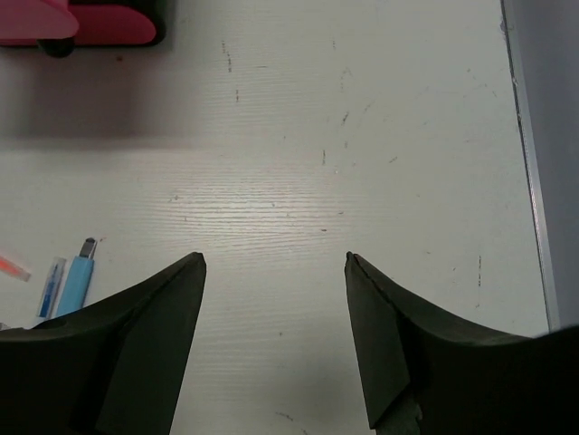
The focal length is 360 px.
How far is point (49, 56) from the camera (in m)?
0.355
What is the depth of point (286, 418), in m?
0.296
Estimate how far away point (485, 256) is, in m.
0.315
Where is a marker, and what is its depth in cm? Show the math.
Pixel: (77, 281)
Edge pixels: (67, 274), (90, 282)
Span in the image = sqrt((90 - 67)^2 + (282 - 274)^2) = 24 px
Actual span ≈ 2.1 cm
Distance = focal length * actual span / span in the image = 360 * 2.1 / 24 = 31.5 cm
